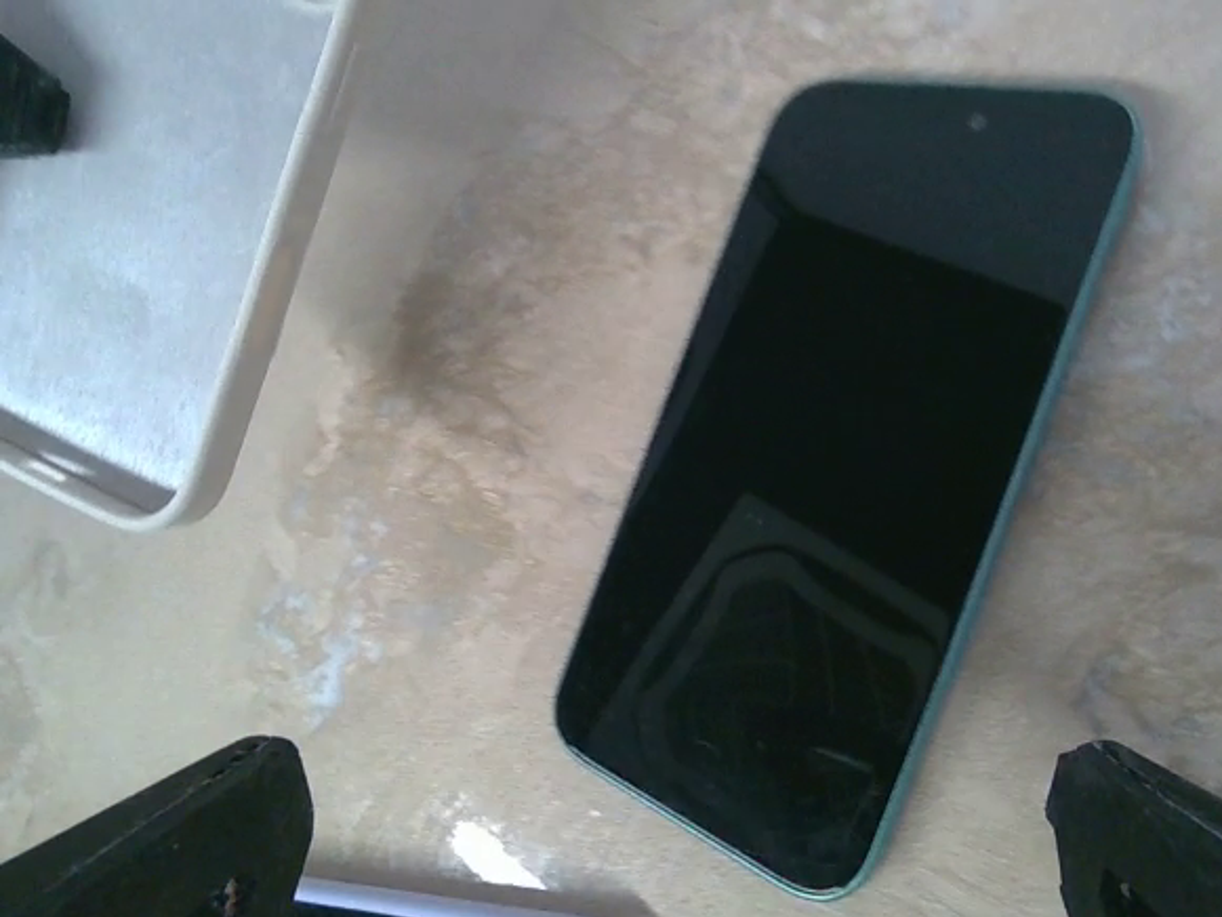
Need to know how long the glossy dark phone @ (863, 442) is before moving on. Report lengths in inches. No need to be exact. 6 in
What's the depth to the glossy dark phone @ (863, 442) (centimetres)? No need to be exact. 15 cm
